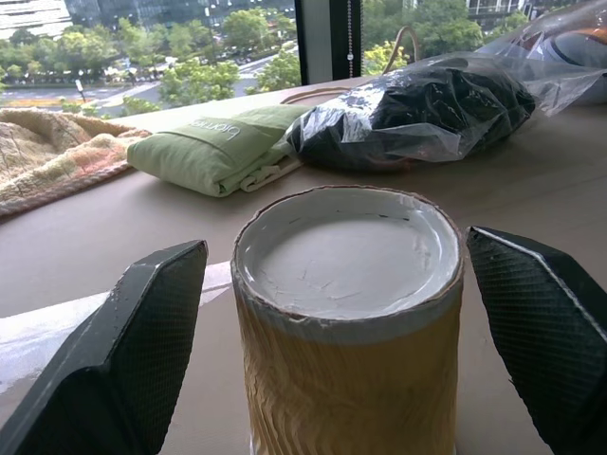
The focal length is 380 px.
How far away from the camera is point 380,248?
8.6 cm

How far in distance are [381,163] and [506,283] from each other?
0.21 m

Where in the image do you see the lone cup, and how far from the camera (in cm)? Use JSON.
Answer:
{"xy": [347, 321], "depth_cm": 6.7}

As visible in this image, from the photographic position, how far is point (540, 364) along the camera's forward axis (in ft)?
0.22

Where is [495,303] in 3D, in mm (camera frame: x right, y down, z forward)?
(44, 17, 85)

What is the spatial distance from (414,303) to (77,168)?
0.35 meters

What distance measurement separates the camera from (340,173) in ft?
1.02

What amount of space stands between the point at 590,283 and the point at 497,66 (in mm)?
303

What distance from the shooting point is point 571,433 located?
0.198 feet

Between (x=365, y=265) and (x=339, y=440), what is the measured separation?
0.04 metres

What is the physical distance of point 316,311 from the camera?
2.74 inches

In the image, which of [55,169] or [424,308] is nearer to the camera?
[424,308]

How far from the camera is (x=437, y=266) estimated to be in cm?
7.7

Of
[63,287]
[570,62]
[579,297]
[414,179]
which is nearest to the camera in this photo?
[579,297]

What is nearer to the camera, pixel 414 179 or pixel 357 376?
pixel 357 376

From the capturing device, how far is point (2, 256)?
25.2 cm

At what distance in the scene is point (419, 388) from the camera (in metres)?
0.08

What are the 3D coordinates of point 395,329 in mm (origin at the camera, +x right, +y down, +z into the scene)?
(17, 18, 68)
